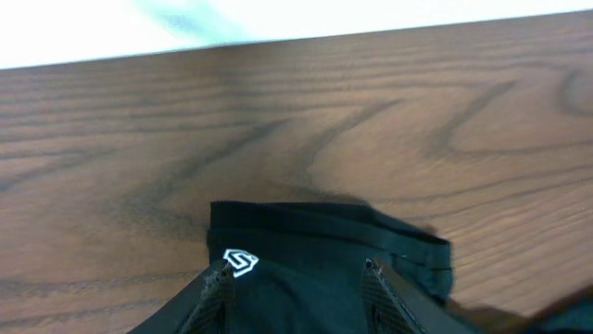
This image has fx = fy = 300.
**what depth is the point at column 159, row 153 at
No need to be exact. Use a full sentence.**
The point at column 159, row 153 has a depth from the camera of 7 inches.

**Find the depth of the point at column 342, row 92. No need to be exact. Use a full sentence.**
The estimated depth of the point at column 342, row 92 from the camera is 9 inches.

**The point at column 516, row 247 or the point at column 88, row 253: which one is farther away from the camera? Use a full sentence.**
Ranking the point at column 516, row 247 and the point at column 88, row 253 by depth, the farther comes out as the point at column 516, row 247.

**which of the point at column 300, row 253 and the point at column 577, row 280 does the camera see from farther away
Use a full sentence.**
In terms of distance to the camera, between the point at column 300, row 253 and the point at column 577, row 280 the larger belongs to the point at column 577, row 280.

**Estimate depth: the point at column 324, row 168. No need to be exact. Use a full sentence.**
Along the camera's viewing axis, the point at column 324, row 168 is 8 inches out.

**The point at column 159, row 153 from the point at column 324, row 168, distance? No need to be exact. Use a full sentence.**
From the point at column 159, row 153 to the point at column 324, row 168 it is 4 inches.

